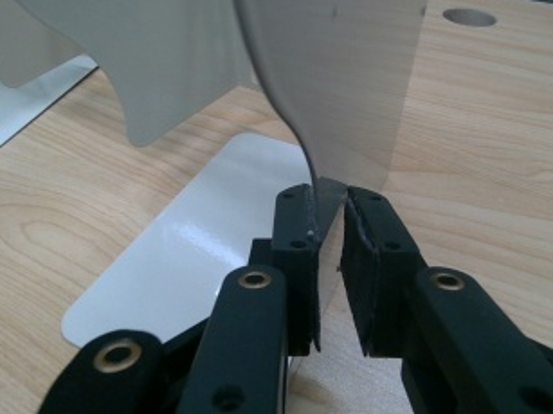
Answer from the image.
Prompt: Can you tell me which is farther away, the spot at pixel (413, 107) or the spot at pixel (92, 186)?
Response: The spot at pixel (413, 107)

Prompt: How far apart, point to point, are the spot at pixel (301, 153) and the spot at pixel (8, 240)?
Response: 5.6 in

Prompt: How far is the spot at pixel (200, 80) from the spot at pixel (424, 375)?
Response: 8.0 in

